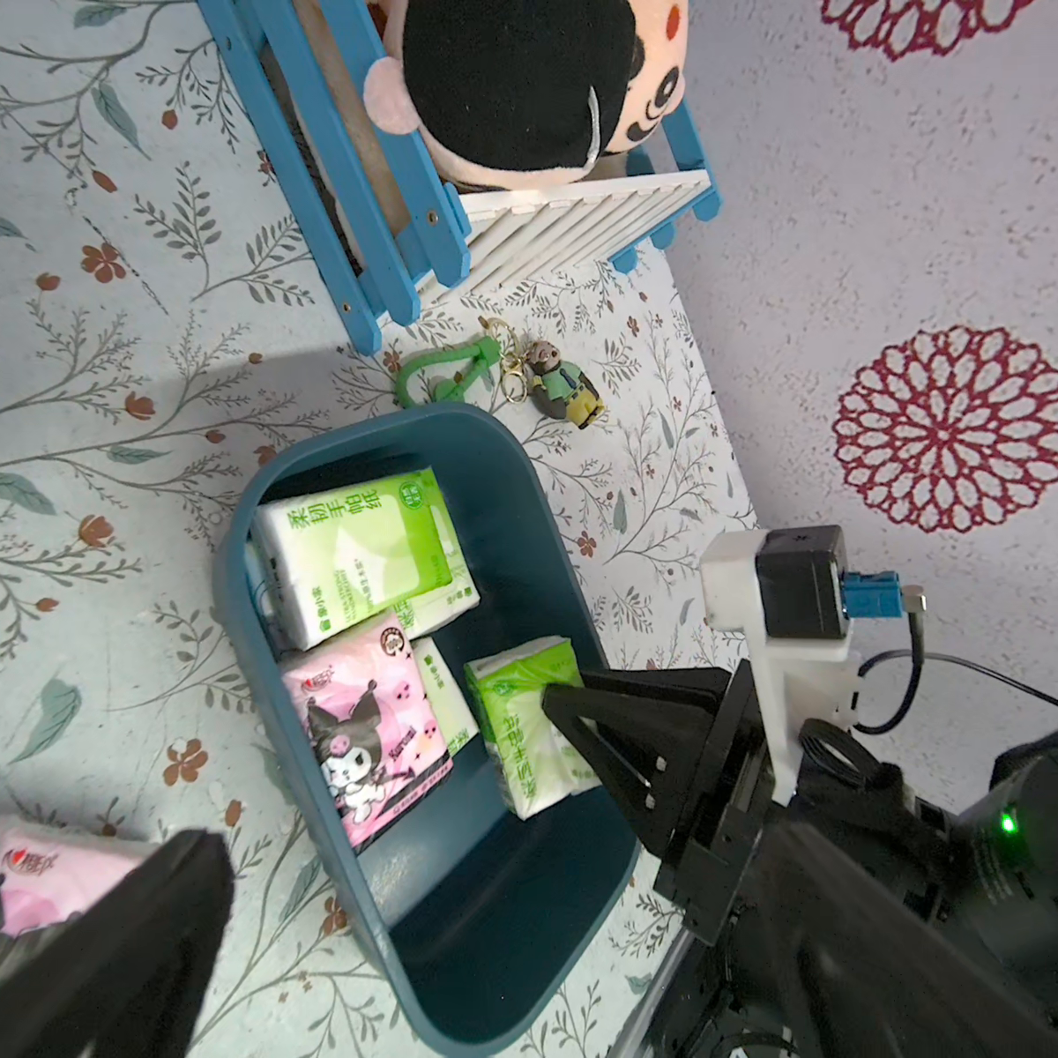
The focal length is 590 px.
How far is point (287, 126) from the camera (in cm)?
31.0
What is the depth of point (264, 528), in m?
0.229
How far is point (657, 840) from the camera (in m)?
0.248
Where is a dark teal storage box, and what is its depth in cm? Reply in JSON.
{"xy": [477, 897], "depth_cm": 30.8}
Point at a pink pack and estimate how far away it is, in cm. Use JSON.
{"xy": [353, 685], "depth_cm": 23.6}
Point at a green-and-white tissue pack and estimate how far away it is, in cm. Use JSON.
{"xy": [542, 765], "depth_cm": 28.6}
